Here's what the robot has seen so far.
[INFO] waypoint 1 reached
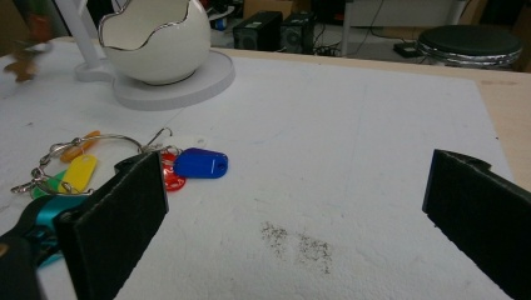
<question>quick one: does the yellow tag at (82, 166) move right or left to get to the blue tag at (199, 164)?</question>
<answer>right</answer>
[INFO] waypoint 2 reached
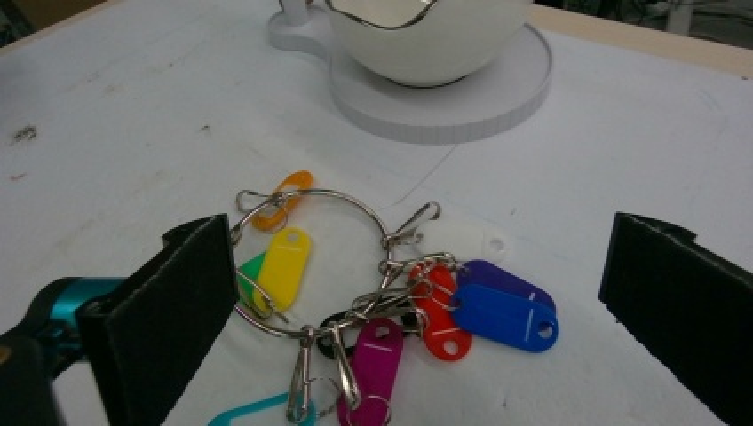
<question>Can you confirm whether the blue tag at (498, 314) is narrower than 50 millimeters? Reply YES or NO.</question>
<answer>YES</answer>
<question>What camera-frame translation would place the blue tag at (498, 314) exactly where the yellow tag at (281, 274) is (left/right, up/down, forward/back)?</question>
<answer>left by 102 millimeters; up by 14 millimeters; forward by 26 millimeters</answer>
